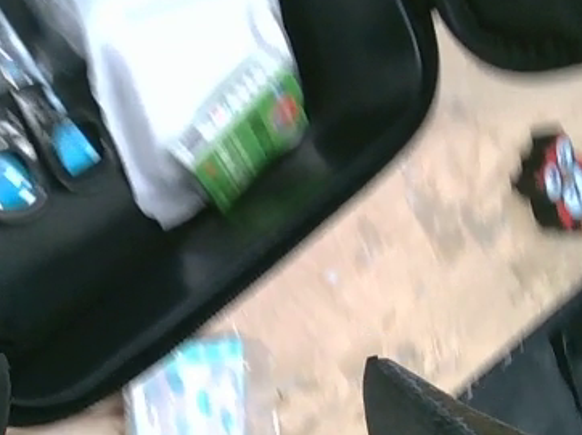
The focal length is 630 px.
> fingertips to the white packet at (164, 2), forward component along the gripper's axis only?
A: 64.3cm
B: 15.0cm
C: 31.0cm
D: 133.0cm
B
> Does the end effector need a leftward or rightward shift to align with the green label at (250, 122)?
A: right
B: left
A
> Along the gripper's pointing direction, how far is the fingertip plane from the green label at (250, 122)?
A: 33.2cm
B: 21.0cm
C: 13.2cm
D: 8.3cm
C
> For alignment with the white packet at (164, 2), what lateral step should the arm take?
left 1.1cm
